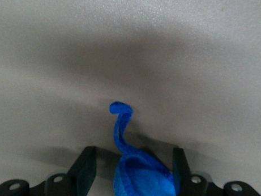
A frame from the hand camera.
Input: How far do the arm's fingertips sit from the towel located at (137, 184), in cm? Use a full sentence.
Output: Right now, the towel located at (137, 184) is 2.6 cm from the gripper tips.
